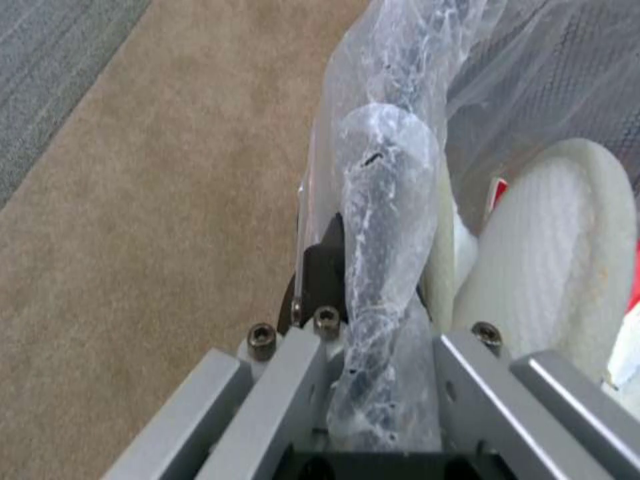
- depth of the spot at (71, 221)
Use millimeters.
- It's roughly 427 millimeters from the lens.
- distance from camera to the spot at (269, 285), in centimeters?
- Approximately 43.9 centimeters.
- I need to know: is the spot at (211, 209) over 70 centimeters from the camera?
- No
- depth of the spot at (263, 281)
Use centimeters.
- It's about 43.9 centimeters away.
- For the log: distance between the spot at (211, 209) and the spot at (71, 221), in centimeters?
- That's roughly 17.9 centimeters.
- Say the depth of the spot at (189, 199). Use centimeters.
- Its depth is about 46.6 centimeters.
